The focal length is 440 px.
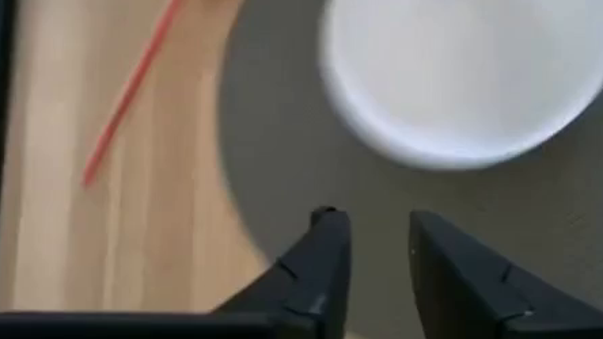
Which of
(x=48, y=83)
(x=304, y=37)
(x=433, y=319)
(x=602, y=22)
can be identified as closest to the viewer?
(x=433, y=319)

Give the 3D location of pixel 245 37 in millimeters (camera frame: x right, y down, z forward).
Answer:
(-48, -115, 381)

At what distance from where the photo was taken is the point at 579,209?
25.2cm

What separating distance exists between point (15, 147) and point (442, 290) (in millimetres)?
526

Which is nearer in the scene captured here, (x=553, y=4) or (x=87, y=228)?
(x=553, y=4)

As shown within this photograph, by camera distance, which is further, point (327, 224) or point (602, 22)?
point (602, 22)

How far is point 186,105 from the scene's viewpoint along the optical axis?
0.402 metres

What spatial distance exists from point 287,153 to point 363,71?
112 mm

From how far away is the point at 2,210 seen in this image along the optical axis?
0.480m

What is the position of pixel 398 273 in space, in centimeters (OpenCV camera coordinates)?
(6.8, 7.2, 30.3)

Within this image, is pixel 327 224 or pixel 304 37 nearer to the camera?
pixel 327 224

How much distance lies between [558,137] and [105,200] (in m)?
0.394

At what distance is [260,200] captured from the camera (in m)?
0.365

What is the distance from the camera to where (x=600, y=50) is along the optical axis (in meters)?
0.208

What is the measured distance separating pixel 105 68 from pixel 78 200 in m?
0.134

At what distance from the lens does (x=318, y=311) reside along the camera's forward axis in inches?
2.38

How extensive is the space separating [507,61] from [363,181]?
0.131m

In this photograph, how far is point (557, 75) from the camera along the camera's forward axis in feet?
0.742

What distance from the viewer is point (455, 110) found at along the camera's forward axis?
25.3 centimetres

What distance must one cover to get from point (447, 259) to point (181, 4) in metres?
0.410

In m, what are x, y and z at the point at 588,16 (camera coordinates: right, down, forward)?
(0.147, -0.078, 0.211)

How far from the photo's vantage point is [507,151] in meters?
0.226

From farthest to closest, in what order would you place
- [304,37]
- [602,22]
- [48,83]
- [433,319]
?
[48,83] → [304,37] → [602,22] → [433,319]
